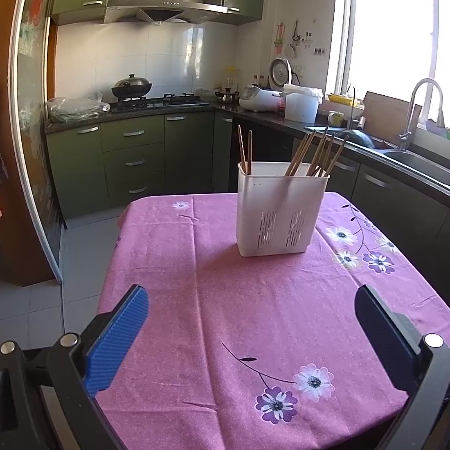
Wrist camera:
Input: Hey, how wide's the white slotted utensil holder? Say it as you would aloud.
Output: One hundred thirty-nine millimetres
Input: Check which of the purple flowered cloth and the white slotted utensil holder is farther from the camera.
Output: The white slotted utensil holder
